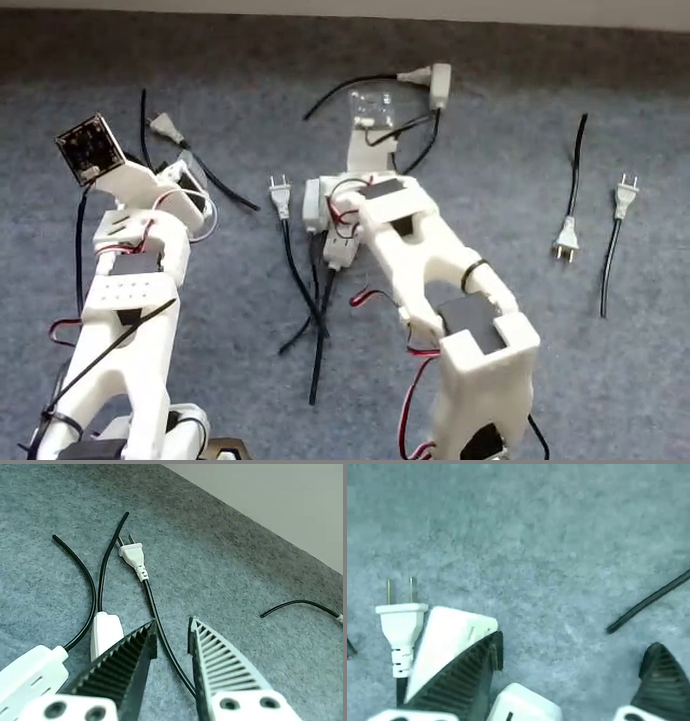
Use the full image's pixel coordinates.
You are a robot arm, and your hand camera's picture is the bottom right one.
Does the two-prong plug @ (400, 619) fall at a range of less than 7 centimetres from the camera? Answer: No
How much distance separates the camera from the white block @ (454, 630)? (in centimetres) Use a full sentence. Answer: The distance from the camera to the white block @ (454, 630) is 11.7 centimetres.
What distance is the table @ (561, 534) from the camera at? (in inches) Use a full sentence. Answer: The table @ (561, 534) sits 5.1 inches from the camera.
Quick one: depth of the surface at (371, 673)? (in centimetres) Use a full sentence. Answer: The camera sees the surface at (371, 673) at a depth of 13.6 centimetres.
